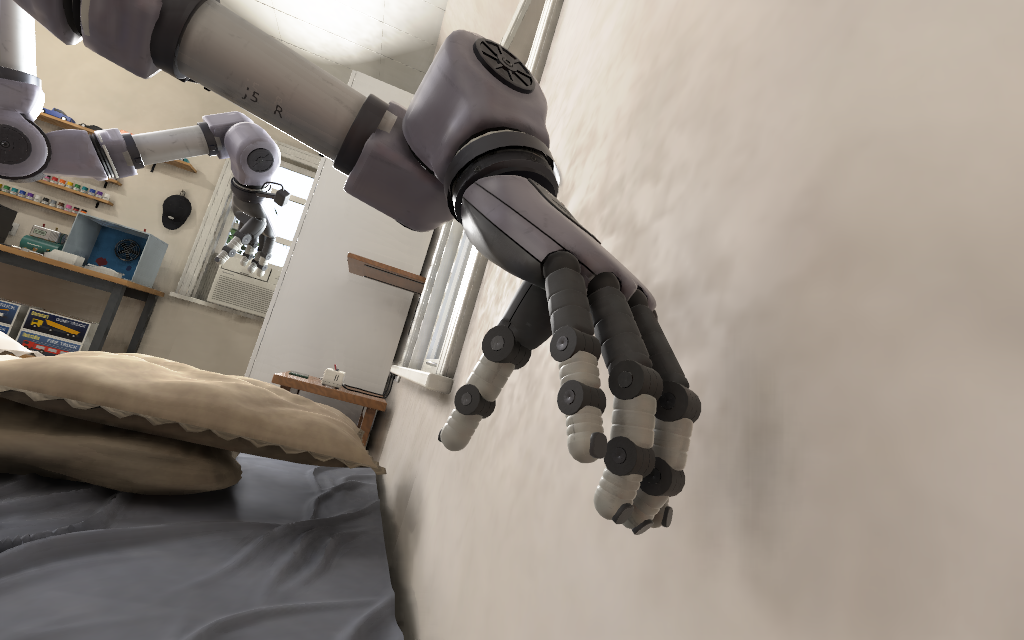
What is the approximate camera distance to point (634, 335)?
0.201m

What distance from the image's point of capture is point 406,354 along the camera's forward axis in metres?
1.895

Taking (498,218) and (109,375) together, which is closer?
(498,218)

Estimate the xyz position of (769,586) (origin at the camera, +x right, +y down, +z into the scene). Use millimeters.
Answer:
(101, 105, 204)

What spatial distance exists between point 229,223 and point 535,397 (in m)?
3.993

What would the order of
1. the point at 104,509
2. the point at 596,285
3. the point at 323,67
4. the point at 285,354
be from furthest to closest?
the point at 323,67, the point at 285,354, the point at 104,509, the point at 596,285

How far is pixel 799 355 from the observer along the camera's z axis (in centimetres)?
22.4

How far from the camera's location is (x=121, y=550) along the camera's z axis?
25.04 inches

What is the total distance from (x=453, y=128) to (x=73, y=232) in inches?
153.32

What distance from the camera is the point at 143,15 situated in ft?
0.916

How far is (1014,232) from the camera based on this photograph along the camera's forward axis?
160mm

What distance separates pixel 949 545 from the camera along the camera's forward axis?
0.152m

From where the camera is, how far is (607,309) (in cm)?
20.6

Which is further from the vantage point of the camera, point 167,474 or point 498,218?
point 167,474

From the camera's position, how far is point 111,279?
3.015m

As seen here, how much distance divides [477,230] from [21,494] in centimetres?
84.5

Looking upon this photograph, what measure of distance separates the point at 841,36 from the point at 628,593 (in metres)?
0.311

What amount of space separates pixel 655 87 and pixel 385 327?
2.078 metres

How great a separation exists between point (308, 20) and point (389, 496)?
2753mm

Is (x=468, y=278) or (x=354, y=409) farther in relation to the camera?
(x=354, y=409)

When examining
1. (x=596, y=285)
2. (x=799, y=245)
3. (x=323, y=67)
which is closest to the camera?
(x=596, y=285)

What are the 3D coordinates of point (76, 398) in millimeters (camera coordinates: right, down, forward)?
(-632, 114, 752)

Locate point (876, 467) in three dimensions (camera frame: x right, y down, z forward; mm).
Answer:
(125, 51, 178)
